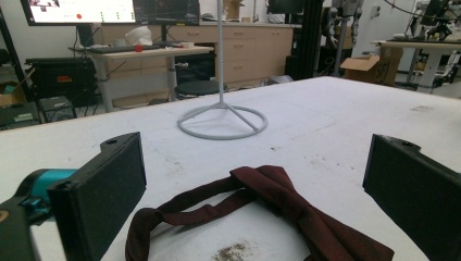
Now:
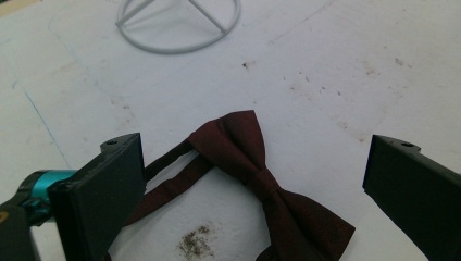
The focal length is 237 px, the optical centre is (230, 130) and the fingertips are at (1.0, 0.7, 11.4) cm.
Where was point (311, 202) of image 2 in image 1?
[344, 226]
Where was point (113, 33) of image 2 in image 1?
[173, 127]
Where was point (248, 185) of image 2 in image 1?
[282, 214]
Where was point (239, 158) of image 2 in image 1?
[274, 184]
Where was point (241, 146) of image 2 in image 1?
[275, 181]
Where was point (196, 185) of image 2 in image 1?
[233, 213]
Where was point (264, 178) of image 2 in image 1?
[296, 197]
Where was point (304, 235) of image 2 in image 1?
[343, 249]
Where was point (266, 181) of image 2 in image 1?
[298, 199]
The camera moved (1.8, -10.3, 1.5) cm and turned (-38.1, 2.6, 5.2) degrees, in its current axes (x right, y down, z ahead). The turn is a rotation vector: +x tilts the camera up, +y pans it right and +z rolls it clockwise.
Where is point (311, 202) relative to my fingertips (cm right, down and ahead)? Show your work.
Same point in image 1: (344, 226)
Lens distortion: small
With the camera's turn undone = (344, 226) rotated by (38.1, -2.6, -5.2) degrees = (329, 52)
Disparity in y = 52 - 202 = -150 px
Pixels from centre = 52 - 130 = -78 px
Depth = (focal length · move down - pixels from centre · move ahead) / disparity = (237 · (-10.3) - (-78) · 1.5) / (-150) = (-2441.1 - (-117)) / (-150) = -2324.1 / (-150) = 15.5 cm
Right of the camera = (x - centre x) · depth / focal length = (311 - 230) · 15.5 / 237 = 5.3 cm
Down from the camera = (y - centre y) · depth / focal length = (202 - 130) · 15.5 / 237 = 4.7 cm
From the fingertips = (right, down, depth) - fingertips = (5.3, 4.7, 15.5) - (1.0, 0.7, 11.4) = (4.3, 4.0, 4.1) cm
Between the fingers? no
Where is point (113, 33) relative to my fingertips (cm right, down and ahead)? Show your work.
Same point in image 1: (173, 127)
Lens distortion: small
With the camera's turn undone = (173, 127) rotated by (38.1, -2.6, -5.2) degrees = (135, -53)
Disparity in y = -53 - 33 = -86 px
Pixels from centre = -53 - 130 = -183 px
Depth = (focal length · move down - pixels from centre · move ahead) / disparity = (237 · (-10.3) - (-183) · 1.5) / (-86) = (-2441.1 - (-274.5)) / (-86) = -2166.6 / (-86) = 25.2 cm
Right of the camera ≈ -12.6 cm
Down from the camera ≈ -10.5 cm
From the fingertips = (right, down, depth) - fingertips = (-12.6, -10.5, 25.2) - (1.0, 0.7, 11.4) = (-13.6, -11.2, 13.8) cm
Between the fingers? no
